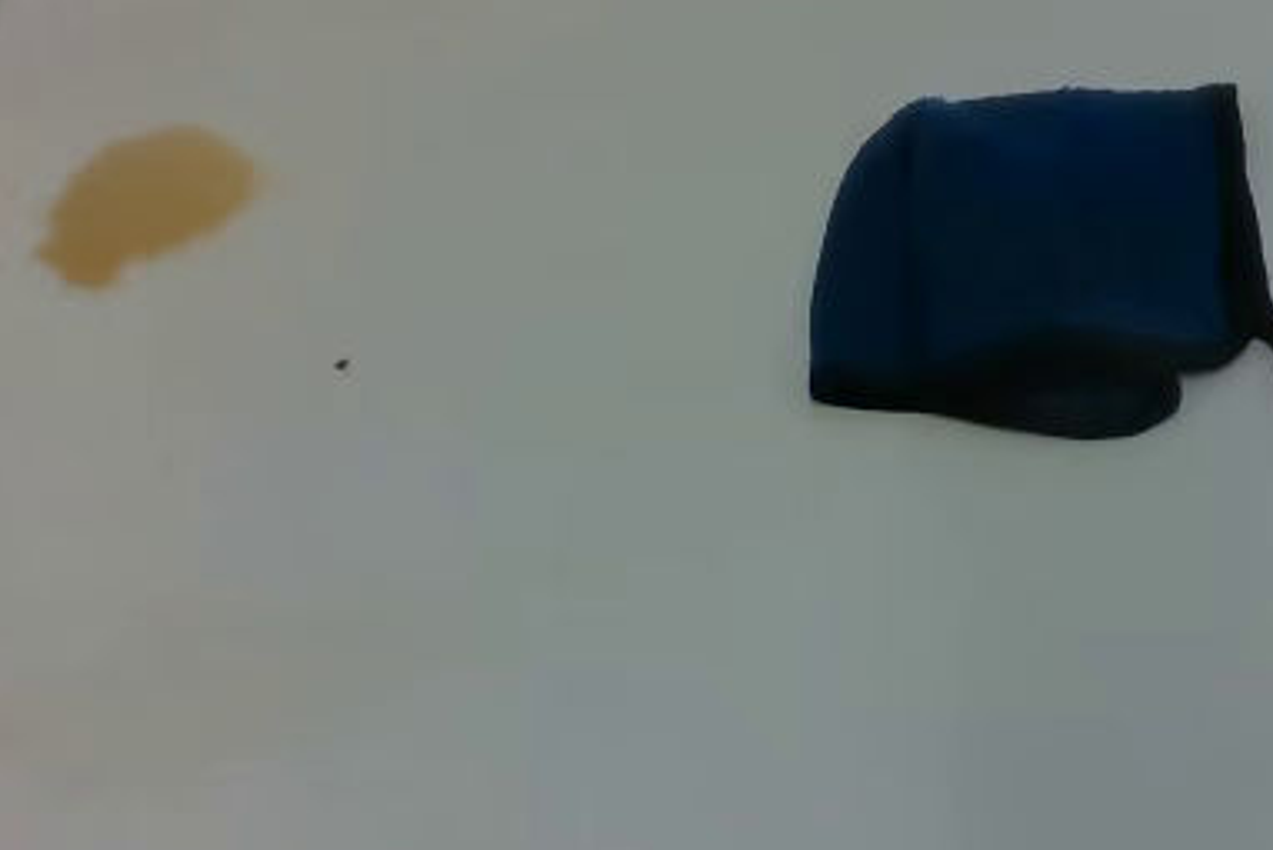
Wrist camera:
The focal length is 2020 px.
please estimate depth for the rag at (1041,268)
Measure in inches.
23.8
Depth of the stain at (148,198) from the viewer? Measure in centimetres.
63.6
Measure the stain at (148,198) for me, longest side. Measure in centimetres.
6.8
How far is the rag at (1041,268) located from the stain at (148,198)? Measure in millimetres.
278
